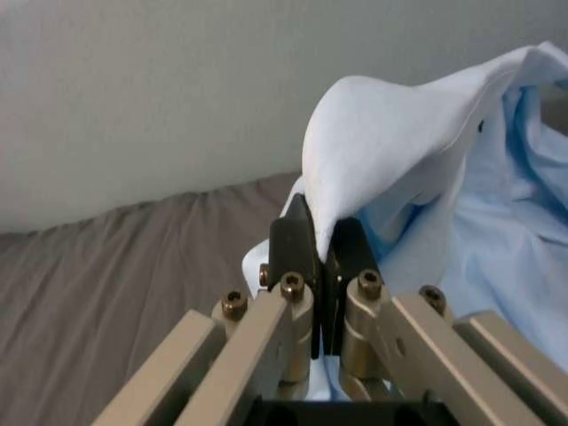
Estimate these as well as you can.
1. Report the depth value at pixel <195, 163>.
Options: 1124 mm | 144 mm | 566 mm | 285 mm
566 mm
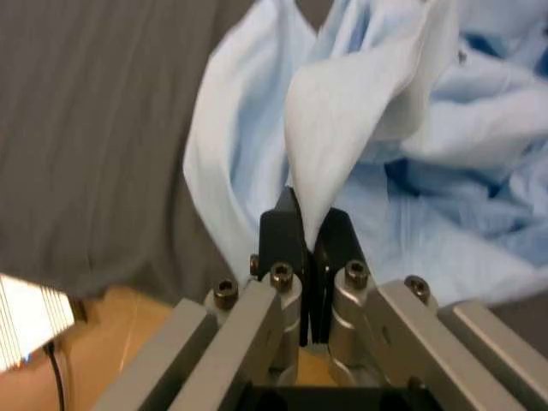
2. Report the depth value at pixel <96, 379>.
Options: 2296 mm | 832 mm | 1382 mm | 500 mm
832 mm
